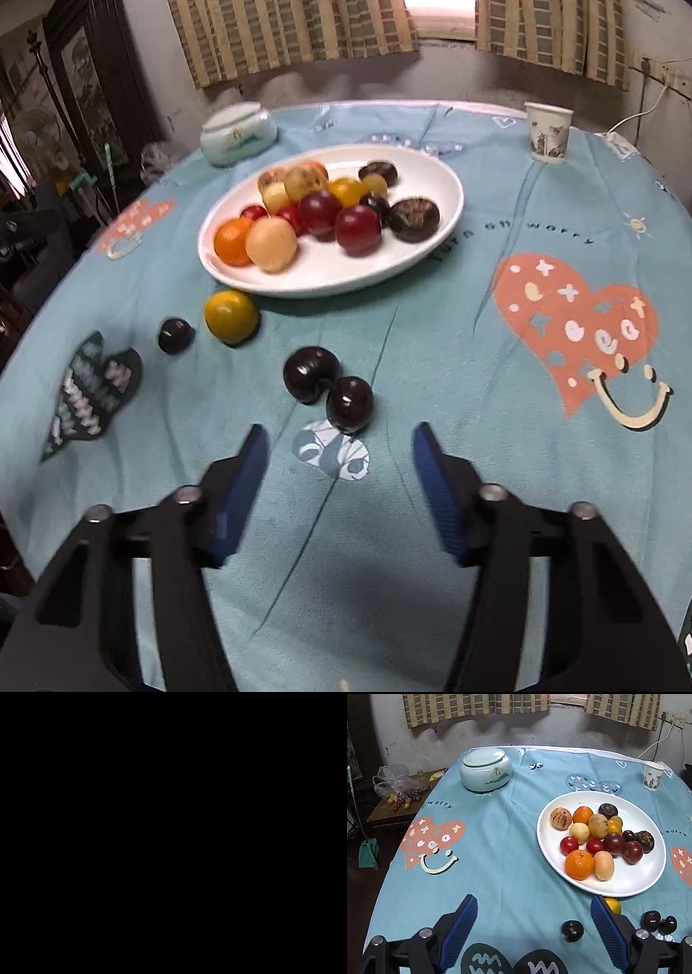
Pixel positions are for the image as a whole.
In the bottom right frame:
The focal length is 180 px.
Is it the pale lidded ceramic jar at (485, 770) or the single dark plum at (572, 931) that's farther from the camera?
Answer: pale lidded ceramic jar
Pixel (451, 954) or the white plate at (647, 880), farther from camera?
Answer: white plate at (647, 880)
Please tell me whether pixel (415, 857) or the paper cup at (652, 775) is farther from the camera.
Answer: paper cup at (652, 775)
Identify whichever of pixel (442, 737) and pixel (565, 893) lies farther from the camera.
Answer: pixel (442, 737)
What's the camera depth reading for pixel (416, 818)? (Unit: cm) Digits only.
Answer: 38.9
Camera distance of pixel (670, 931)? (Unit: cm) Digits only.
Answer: 18.2
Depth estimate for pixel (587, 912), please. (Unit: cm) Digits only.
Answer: 24.0
